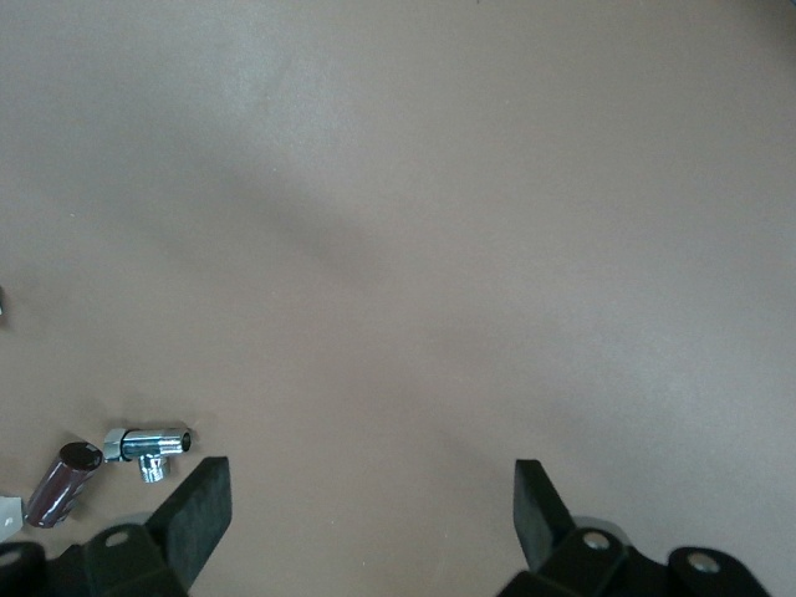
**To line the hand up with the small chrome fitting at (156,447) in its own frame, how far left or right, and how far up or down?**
6.7 inches left, 2.3 inches down

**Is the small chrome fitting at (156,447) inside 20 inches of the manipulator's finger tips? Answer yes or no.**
yes

